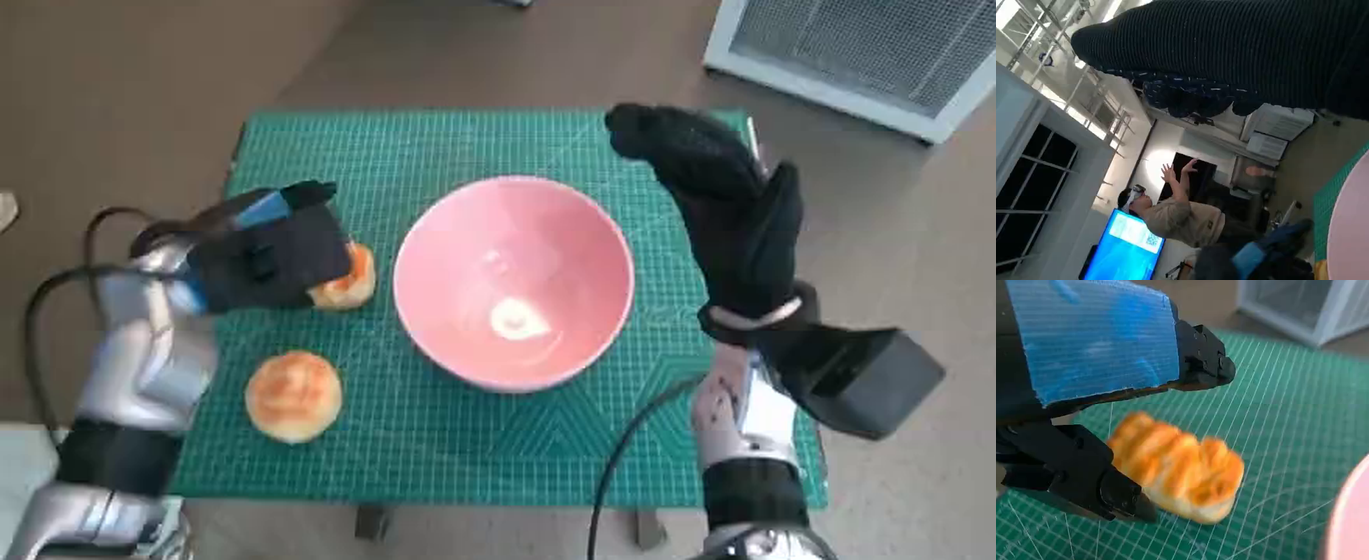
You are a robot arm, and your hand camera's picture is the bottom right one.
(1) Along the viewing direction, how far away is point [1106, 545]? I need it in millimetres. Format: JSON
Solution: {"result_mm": 187}
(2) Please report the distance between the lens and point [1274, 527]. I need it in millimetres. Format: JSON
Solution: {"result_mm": 190}
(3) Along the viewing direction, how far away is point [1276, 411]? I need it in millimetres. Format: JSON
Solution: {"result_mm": 263}
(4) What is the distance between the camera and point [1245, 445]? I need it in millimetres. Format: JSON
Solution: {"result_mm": 239}
